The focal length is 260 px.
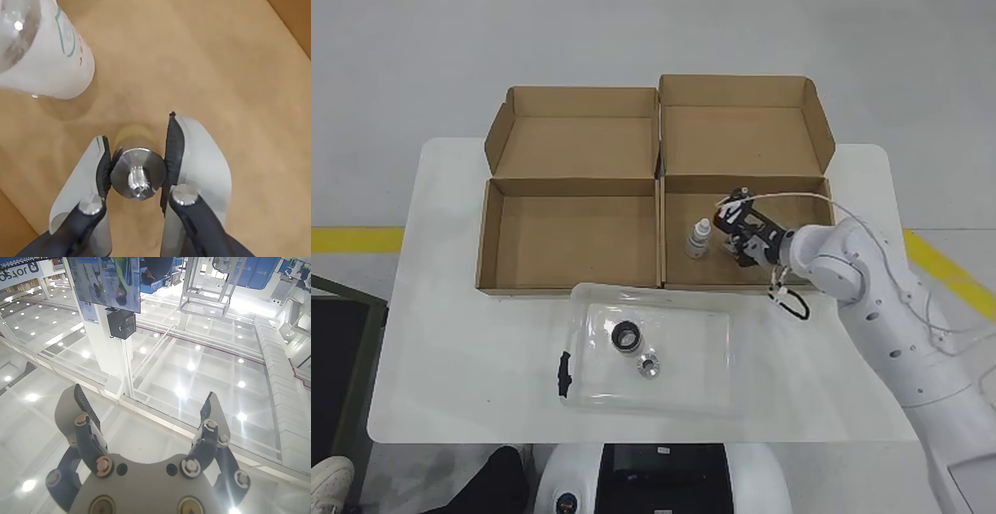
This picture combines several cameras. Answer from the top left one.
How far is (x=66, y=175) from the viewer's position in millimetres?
158

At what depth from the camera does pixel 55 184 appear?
0.158 metres

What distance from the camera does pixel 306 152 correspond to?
6.27 inches

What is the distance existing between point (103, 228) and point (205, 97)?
10.0cm

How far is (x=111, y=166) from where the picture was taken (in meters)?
0.114

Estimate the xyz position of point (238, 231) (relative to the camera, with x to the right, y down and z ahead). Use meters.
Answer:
(0.053, 0.066, 0.161)

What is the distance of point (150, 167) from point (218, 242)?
47 mm

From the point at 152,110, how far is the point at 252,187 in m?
0.080

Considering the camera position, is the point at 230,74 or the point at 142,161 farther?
the point at 230,74

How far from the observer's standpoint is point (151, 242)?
161mm

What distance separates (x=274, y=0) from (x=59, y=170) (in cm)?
16.4

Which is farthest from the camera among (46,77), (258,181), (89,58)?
(258,181)

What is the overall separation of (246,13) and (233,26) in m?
0.011

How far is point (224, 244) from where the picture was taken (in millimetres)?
73

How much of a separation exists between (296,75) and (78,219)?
14.8 cm

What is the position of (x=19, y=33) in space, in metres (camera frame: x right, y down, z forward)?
(-0.036, -0.025, 0.066)

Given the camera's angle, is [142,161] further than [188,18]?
No

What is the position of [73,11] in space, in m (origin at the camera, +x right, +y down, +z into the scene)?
(-0.049, -0.070, 0.151)

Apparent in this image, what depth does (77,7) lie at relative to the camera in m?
0.151

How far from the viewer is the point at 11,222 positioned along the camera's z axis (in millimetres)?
146

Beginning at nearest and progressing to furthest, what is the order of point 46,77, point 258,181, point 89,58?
point 46,77 → point 89,58 → point 258,181

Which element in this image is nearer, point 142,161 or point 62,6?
point 142,161

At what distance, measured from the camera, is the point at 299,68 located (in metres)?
0.156
